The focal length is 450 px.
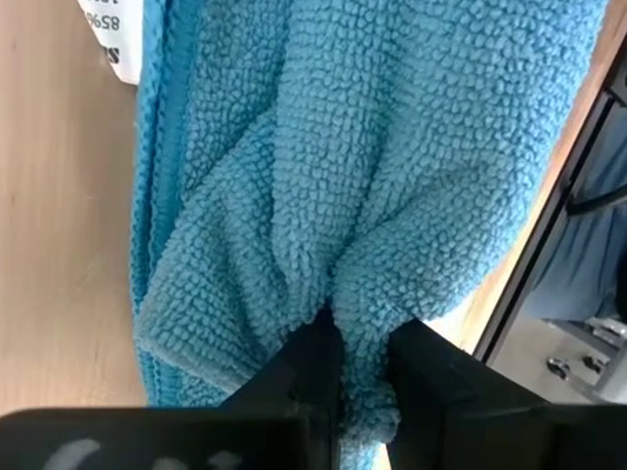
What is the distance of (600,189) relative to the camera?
0.202 metres

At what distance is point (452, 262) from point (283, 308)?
0.034 meters

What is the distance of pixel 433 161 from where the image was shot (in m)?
0.084

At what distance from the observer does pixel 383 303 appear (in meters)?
0.084

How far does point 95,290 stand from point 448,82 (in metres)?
0.082

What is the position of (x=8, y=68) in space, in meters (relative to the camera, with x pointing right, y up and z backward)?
(-0.049, 0.027, -0.072)

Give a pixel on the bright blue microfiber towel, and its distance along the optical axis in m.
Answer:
(378, 167), 0.087 m

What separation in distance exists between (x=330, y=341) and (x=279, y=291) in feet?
0.053

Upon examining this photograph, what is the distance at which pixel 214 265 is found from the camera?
3.48 inches

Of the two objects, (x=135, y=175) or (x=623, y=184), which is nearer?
(x=135, y=175)

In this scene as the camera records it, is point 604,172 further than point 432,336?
Yes

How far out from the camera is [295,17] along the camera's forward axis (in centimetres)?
8.5

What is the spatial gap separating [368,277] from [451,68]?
0.042 meters

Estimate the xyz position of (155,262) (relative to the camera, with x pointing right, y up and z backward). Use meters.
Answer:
(-0.033, -0.006, -0.093)

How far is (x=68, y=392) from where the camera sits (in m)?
0.100

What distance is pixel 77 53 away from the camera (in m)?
0.076

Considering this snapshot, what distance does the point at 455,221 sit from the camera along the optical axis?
84 millimetres
